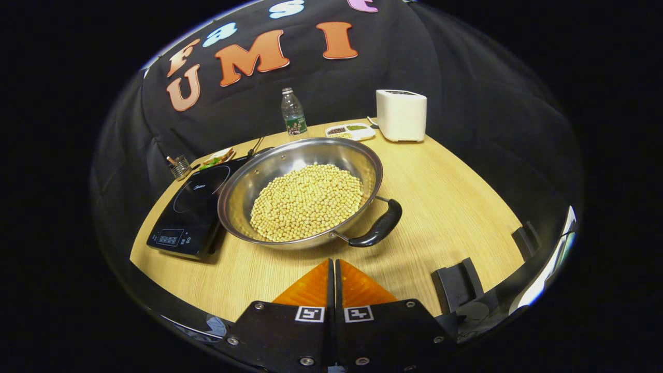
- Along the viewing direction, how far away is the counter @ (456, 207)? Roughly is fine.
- About 0.21 m
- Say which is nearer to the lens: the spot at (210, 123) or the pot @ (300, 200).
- The pot @ (300, 200)
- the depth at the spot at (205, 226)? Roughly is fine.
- About 0.20 m
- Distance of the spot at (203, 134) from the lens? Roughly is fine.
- About 0.65 m
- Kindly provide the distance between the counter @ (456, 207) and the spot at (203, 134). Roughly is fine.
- About 1.07 m
